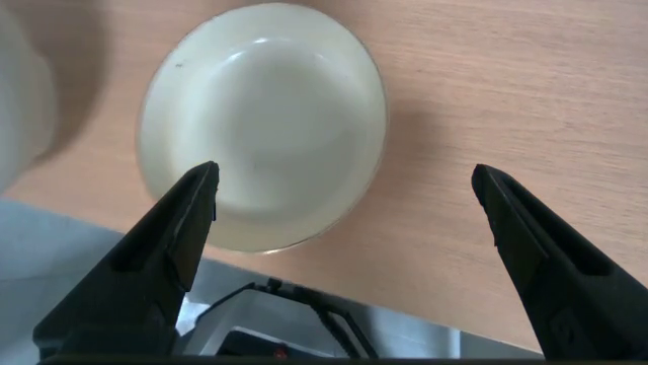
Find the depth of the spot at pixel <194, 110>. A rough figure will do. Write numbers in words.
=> twenty-one centimetres
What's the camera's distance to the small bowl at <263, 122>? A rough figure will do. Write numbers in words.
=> twenty centimetres
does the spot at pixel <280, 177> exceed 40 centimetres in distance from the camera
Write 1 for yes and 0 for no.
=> 0
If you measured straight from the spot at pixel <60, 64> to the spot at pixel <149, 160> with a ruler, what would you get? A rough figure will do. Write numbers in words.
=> twelve centimetres
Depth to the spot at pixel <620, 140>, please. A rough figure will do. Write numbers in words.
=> eighteen centimetres
